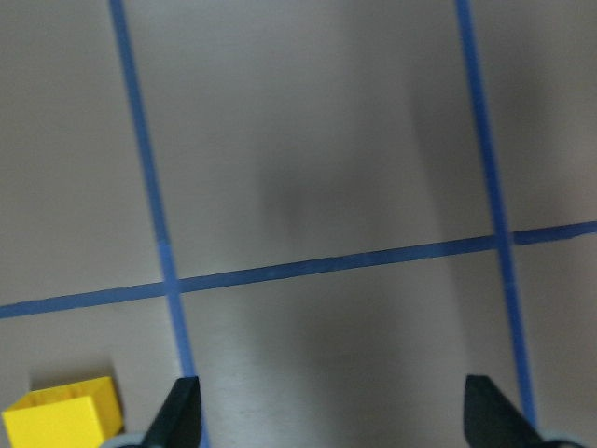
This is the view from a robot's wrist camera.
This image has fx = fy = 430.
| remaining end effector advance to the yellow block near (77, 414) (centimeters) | 12 |
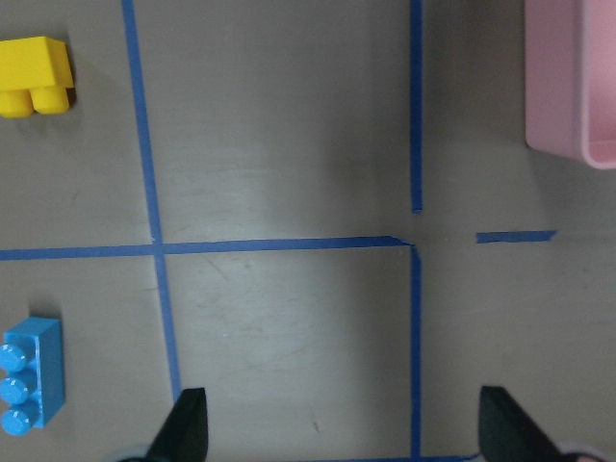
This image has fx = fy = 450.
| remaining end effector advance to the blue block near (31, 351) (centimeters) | 23 |
